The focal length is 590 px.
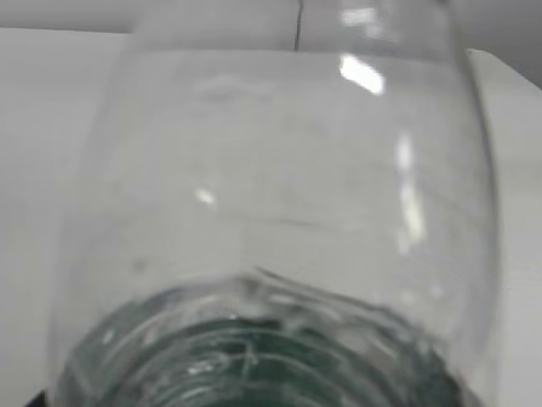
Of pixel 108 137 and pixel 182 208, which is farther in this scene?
pixel 108 137

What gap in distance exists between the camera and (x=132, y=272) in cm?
26.1

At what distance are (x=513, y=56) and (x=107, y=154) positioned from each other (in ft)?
1.562

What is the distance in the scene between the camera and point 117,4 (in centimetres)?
60.9

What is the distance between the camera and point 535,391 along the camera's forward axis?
0.223 metres

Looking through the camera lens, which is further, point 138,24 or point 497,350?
point 138,24

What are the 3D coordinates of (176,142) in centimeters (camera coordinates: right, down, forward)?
(-6.1, -3.9, 38.3)

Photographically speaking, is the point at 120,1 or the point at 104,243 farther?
the point at 120,1

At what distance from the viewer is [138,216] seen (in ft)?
0.995

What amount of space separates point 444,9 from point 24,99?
419mm

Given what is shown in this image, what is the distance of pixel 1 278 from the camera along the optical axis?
10.10 inches

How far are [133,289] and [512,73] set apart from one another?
447mm

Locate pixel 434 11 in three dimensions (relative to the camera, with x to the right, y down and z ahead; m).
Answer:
(0.165, -0.193, 0.620)

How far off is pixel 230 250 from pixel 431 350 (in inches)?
3.79

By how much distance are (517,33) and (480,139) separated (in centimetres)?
27.1

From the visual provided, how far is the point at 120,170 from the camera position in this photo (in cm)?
34.8

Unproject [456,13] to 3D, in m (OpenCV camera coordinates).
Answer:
(0.189, -0.193, 0.628)

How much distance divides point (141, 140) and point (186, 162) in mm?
44

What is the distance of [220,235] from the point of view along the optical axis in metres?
0.288

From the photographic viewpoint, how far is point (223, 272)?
10.28 inches

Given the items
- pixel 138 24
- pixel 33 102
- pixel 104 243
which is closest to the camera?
pixel 104 243

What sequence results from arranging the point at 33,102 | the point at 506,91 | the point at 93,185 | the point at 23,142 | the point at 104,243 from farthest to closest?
the point at 506,91 → the point at 33,102 → the point at 23,142 → the point at 93,185 → the point at 104,243

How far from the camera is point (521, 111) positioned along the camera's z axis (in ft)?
1.569
